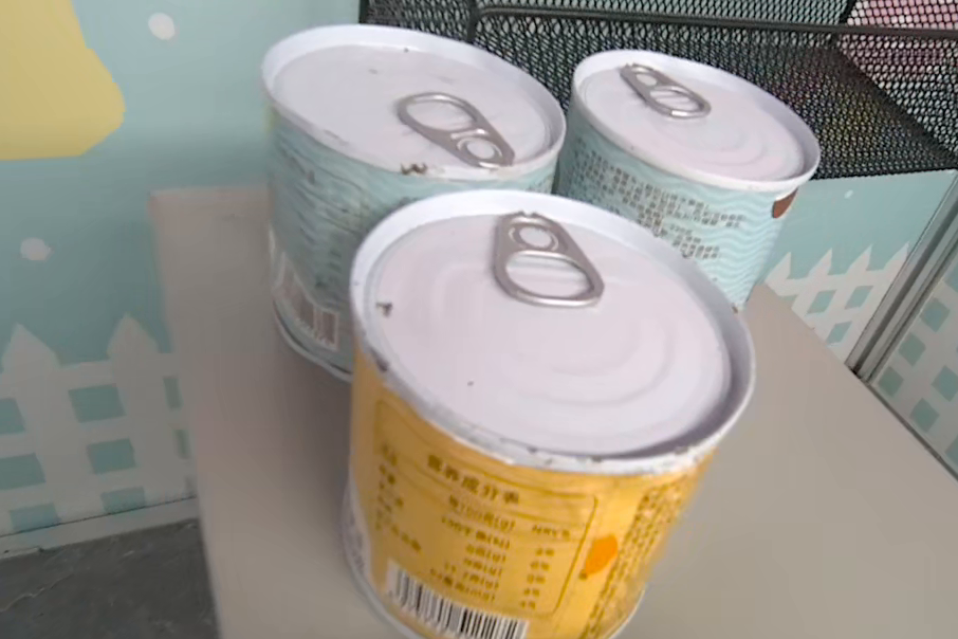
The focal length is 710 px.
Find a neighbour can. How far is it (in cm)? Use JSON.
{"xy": [691, 152], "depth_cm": 19.4}
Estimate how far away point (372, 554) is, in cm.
14.2
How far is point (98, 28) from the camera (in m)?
0.369
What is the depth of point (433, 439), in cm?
11.0
